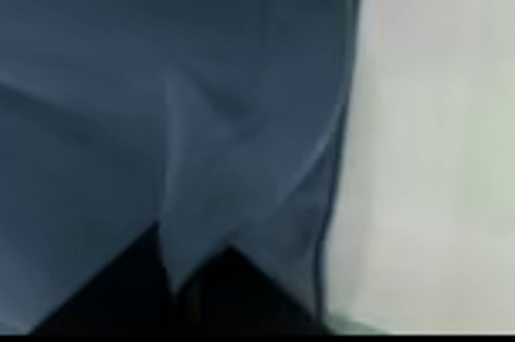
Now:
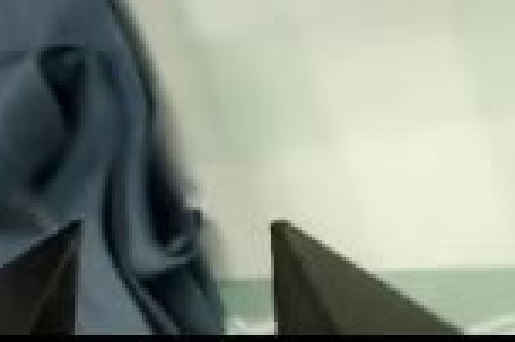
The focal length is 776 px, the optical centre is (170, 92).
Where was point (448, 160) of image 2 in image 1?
out of view
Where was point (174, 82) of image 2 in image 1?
[367, 103]
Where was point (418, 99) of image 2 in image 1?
out of view
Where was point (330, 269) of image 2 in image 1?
on the gripper
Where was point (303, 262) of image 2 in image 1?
on the gripper
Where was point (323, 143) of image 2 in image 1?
out of view
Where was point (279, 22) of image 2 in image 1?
out of view
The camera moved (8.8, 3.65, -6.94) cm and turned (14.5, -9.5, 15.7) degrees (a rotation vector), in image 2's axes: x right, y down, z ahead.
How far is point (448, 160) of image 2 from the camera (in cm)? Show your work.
Same point in image 1: out of view, so can't triangulate
Depth by eye ≈ 20.8 cm
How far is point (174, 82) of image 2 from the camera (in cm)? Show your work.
Same point in image 1: (367, 103)
Lens distortion: small
Corrected for the turn = (367, 103) rotated by (-14.5, 9.5, -15.7) degrees = (542, 231)
Shift in x = 542 − 174 = 368 px
Pixels from centre = 542 − 170 = 372 px
Depth = (focal length × move right − pixels from centre × move ahead) ÷ shift = (776 × 8.8 − 372 × (-6.94)) ÷ 368 = (6828.8 − (-2581.68)) ÷ 368 = 9410.48 ÷ 368 = 25.6 cm
